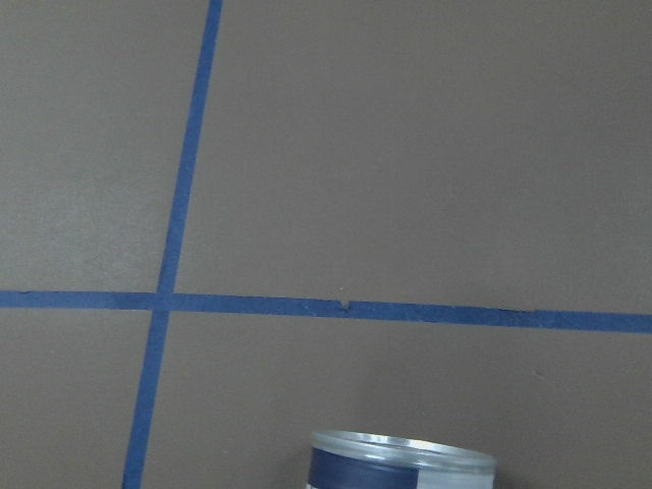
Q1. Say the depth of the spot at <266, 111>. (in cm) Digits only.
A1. 31

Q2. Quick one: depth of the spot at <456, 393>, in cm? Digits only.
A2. 25

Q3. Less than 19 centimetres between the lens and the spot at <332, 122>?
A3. No

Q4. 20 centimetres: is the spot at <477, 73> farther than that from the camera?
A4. Yes

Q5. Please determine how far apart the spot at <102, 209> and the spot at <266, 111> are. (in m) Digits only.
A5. 0.12

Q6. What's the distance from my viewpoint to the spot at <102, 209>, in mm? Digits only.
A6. 292

